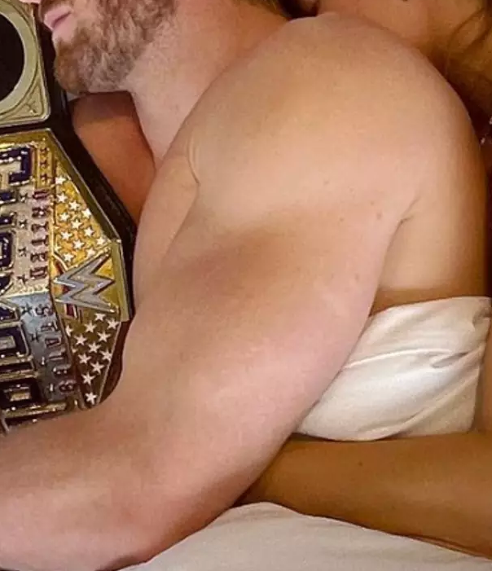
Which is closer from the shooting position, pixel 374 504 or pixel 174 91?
pixel 374 504

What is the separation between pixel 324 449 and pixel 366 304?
4.6 inches

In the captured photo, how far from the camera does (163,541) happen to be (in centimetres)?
92

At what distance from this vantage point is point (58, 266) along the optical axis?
3.70 ft

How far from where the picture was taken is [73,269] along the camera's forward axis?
113cm

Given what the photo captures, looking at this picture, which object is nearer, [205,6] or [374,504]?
[374,504]

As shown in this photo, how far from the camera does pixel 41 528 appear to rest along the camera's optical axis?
0.93m

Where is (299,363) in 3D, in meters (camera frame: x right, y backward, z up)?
(0.04, -0.89, -0.06)

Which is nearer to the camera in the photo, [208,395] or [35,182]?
[208,395]

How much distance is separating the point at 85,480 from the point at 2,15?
1.71 ft

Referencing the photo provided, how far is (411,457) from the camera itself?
2.96 feet

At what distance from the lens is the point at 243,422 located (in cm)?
89

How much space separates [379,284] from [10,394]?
39 centimetres

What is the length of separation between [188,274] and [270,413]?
0.41ft

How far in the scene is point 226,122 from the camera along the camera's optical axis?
95 cm

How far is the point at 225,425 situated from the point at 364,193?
0.20m

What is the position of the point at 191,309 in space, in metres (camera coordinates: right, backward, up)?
(-0.04, -0.90, -0.02)

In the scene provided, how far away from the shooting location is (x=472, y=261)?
994 mm

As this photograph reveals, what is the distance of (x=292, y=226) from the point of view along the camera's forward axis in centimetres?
90

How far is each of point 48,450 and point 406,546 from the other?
294 mm

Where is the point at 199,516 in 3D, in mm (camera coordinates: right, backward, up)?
(-36, -918, -175)
